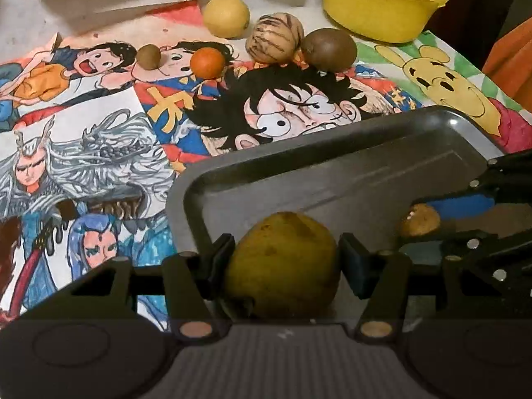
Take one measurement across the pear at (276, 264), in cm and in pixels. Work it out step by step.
True size ~ 4.7 cm
Edge pixels: (228, 264), (339, 264)
Size in pixels = 339 - 228 = 111 px
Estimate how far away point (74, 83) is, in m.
0.253
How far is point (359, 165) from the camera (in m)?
0.237
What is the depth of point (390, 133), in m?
0.262
